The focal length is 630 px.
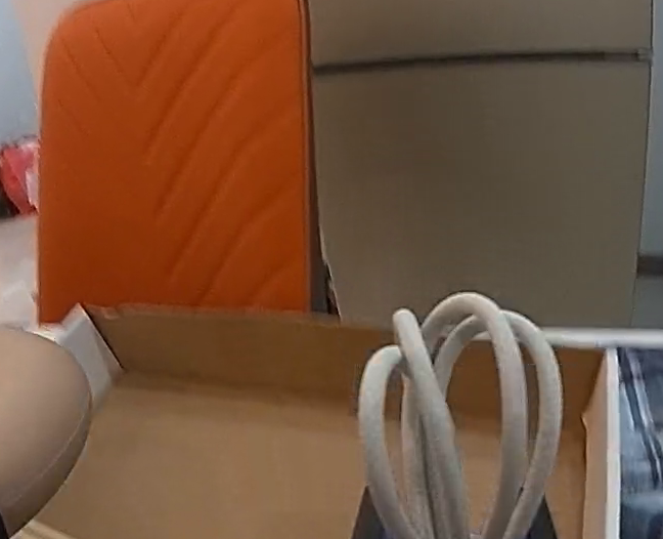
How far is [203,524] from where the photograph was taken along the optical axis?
0.750 feet

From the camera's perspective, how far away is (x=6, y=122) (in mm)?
2966

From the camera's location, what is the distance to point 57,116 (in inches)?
23.16

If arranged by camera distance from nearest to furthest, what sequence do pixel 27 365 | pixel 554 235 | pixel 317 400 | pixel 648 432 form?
pixel 27 365, pixel 648 432, pixel 317 400, pixel 554 235

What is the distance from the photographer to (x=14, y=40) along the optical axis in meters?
2.891

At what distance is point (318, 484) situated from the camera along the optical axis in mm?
234

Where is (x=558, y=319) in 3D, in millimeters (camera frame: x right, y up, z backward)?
(395, -83, -1048)

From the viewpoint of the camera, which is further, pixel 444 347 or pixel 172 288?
pixel 172 288

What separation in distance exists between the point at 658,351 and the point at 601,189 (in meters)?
0.698

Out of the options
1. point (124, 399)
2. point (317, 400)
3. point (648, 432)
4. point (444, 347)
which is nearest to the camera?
point (444, 347)

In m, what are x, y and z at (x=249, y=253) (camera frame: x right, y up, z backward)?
(-0.064, 0.013, -0.488)

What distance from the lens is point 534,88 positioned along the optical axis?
0.835 meters

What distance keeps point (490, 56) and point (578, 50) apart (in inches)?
4.86

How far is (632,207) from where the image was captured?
2.950ft

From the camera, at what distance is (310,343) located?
0.837ft

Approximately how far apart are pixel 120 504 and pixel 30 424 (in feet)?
0.499

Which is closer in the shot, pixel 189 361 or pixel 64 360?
pixel 64 360

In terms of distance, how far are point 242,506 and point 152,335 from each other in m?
0.095

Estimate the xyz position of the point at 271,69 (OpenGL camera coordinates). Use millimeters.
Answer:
(-47, 144, -439)

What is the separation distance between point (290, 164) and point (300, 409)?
0.228 meters

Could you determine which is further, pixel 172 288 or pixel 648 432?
pixel 172 288

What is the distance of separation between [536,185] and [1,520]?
0.918 metres

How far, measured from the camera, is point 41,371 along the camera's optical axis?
125mm
